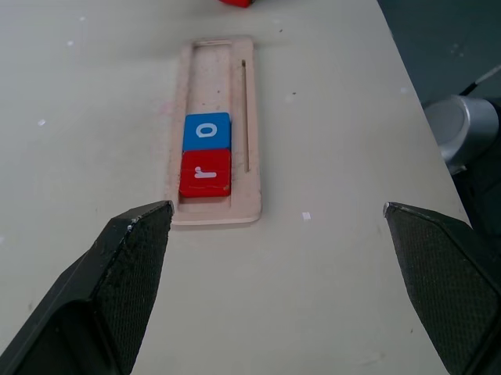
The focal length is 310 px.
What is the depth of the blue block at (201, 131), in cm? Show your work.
True span: about 3.0 cm
Edges: (184, 132), (230, 130)
Span in pixels = sqrt((230 - 184)^2 + (132 - 130)^2) = 46 px
Depth = focal length * true span / span in pixels = 310 * 3.0 / 46 = 20.2 cm
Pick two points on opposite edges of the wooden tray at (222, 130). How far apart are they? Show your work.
True span: about 5.7 cm
Edges: (171, 133), (257, 129)
Span in pixels = sqrt((257 - 171)^2 + (133 - 129)^2) = 86 px
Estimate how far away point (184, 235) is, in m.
0.174
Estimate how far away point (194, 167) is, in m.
0.189
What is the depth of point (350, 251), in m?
0.167
